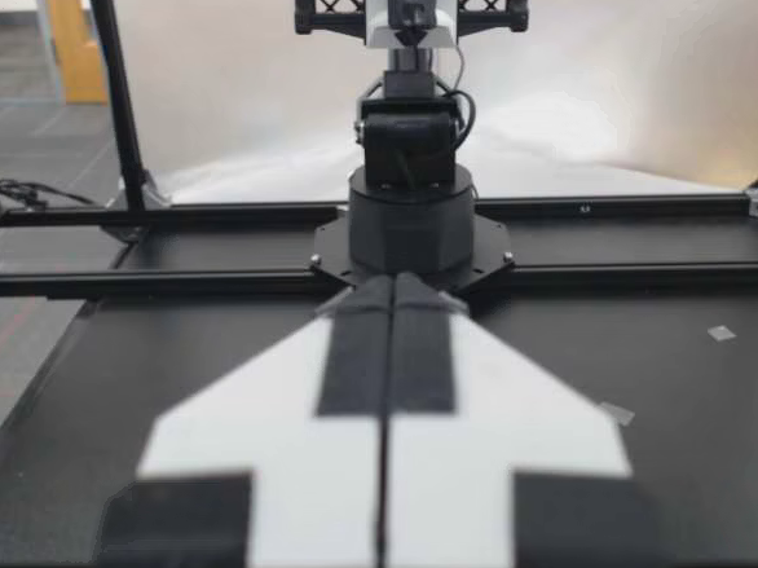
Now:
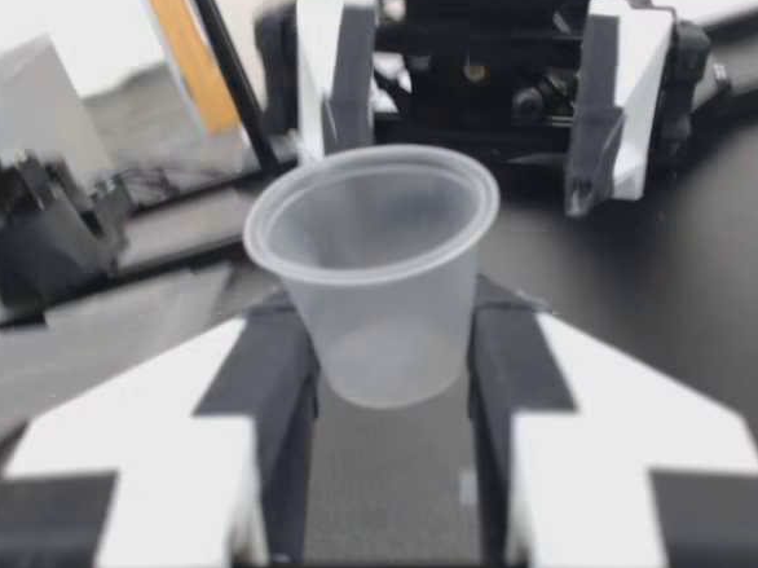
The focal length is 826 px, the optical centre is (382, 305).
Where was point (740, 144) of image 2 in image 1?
[505, 313]
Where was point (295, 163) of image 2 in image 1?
[161, 215]
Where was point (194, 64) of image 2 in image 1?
[68, 27]
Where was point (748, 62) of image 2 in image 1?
[533, 240]
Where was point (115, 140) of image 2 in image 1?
out of view
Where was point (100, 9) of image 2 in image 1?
out of view
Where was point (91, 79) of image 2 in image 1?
out of view
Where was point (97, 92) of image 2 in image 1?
out of view
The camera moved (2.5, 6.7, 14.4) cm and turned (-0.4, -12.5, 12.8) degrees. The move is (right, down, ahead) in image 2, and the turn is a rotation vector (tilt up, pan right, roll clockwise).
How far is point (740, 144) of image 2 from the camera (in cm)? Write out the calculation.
Same point in image 1: (505, 313)
Lens distortion: small
Without the rotation = (505, 313) rotated by (0.4, 12.5, -12.8) degrees = (695, 258)
Disparity in y = 258 - 144 = 114 px
Pixels from centre = 258 - 305 = -47 px
Depth = (focal length · move down - pixels from centre · move ahead) / disparity = (826 · 6.7 - (-47) · 14.4) / 114 = (5534.2 - (-676.8)) / 114 = 6211 / 114 = 54.5 cm
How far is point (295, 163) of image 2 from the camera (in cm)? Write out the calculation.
Same point in image 1: (161, 215)
Lens distortion: small
Without the rotation = (161, 215) rotated by (0.4, 12.5, -12.8) degrees = (330, 242)
Disparity in y = 242 - 163 = 79 px
Pixels from centre = 242 - 305 = -63 px
Depth = (focal length · move down - pixels from centre · move ahead) / disparity = (826 · 6.7 - (-63) · 14.4) / 79 = (5534.2 - (-907.2)) / 79 = 6441.4 / 79 = 81.5 cm
